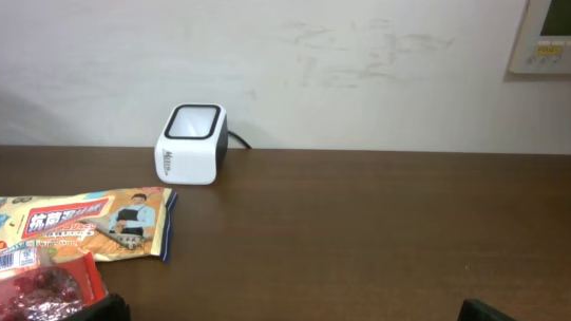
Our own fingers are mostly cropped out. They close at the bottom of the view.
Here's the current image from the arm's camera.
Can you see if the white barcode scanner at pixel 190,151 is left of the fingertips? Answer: Yes.
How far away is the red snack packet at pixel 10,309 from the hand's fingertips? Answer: 26.8cm.
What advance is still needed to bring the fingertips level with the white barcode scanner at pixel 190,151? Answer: 39.1cm.
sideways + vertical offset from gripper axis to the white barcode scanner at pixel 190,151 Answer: Left by 14.6cm, down by 8.2cm.
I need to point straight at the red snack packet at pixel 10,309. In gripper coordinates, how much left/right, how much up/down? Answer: Left by 21.0cm, down by 11.6cm.
